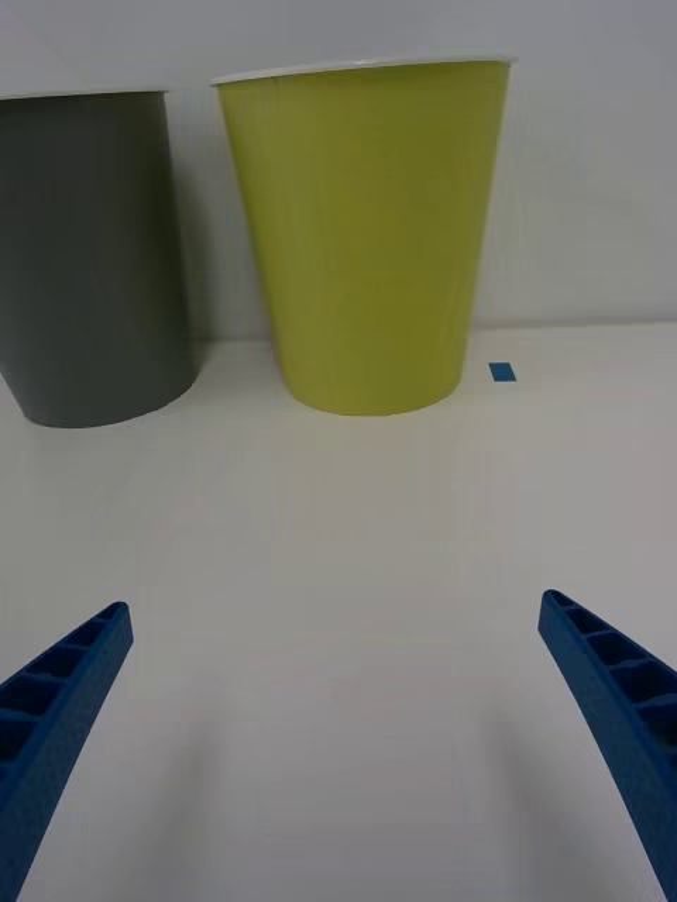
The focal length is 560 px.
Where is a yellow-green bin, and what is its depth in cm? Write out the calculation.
Location: (367, 217)
Edges: (361, 64), (387, 413)
Size in pixels = √((387 - 361)² + (413 - 64)²) = 350 px
Actual size ≈ 22.7 cm
Distance = focal length · actual size / size in pixels = 560 · 22.7 / 350 = 36.3 cm
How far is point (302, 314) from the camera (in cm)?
40.2
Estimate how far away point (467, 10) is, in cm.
42.6
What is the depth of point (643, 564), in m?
0.286
